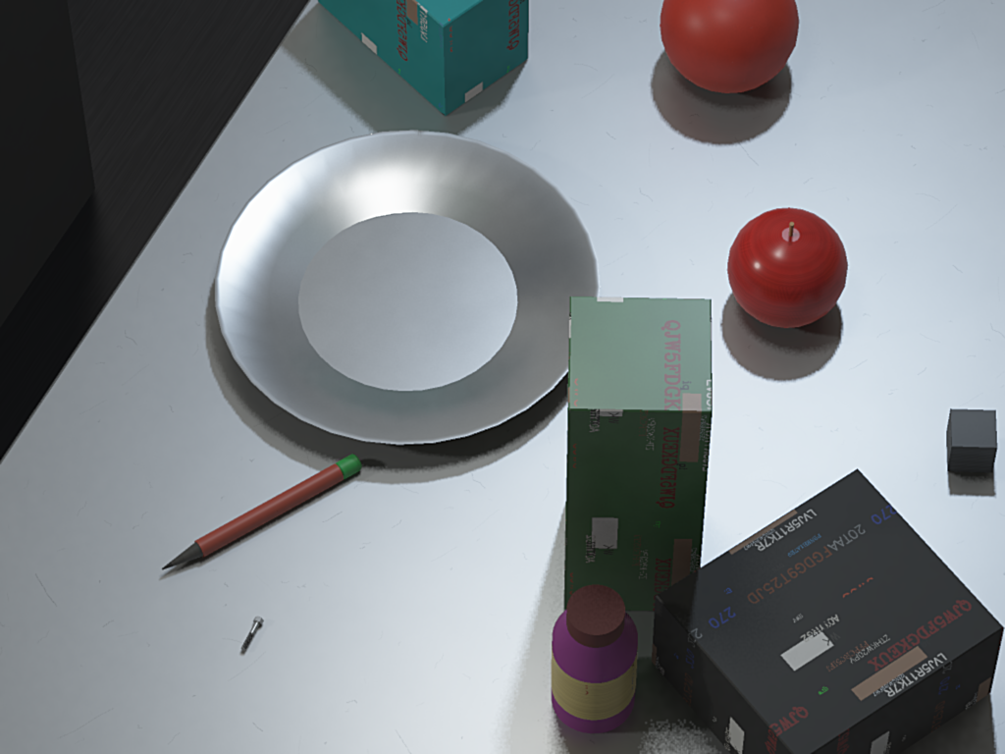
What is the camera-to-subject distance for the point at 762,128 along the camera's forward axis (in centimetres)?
225.7

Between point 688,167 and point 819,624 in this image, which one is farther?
point 688,167

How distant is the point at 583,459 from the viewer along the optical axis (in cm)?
194.9

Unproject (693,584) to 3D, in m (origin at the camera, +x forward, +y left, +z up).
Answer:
(2.001, -0.099, -0.108)

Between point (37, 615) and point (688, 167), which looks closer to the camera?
point (37, 615)

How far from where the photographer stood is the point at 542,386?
2.131 metres

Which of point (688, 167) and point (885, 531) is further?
point (688, 167)

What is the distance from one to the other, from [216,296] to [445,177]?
6.18 inches

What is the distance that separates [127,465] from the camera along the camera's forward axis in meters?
2.126

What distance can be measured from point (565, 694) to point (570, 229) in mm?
311

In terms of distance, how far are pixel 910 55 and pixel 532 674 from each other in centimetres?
47.9

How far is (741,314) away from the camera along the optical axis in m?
2.182

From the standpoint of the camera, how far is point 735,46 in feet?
7.270

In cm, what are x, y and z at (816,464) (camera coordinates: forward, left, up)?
(212.5, -17.3, -4.9)

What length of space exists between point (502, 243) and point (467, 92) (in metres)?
0.110

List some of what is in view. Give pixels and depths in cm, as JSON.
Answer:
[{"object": "bottle", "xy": [594, 661], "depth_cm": 197.5}, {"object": "pen", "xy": [269, 510], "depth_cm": 209.8}]

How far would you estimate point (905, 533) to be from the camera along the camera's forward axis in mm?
2018

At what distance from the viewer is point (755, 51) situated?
2.220 m
